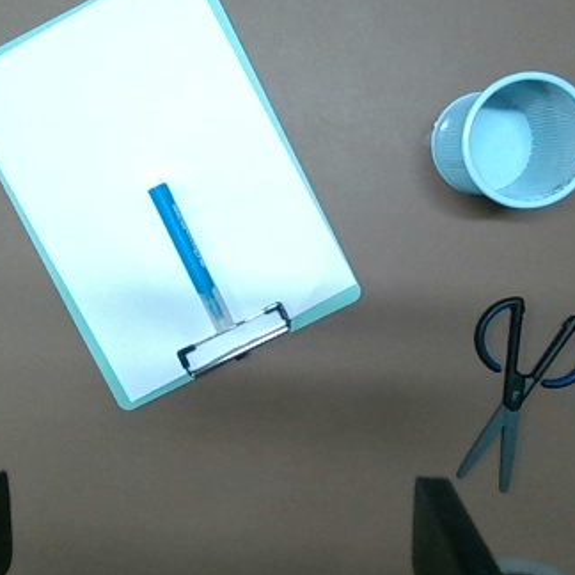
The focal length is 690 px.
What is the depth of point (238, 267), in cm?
55.9
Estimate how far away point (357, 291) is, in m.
0.560
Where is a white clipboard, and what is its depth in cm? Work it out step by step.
Location: (100, 118)
Opposite edges: (69, 12), (240, 353)
Size in the image = sqrt((240 - 69)**2 + (353 - 12)**2) = 381 px
Actual size ~ 30.5 cm
Depth = focal length * actual size / size in the image = 690 * 30.5 / 381 = 55.2 cm
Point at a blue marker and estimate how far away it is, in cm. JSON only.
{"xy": [187, 247], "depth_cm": 54.3}
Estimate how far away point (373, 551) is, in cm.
58.2
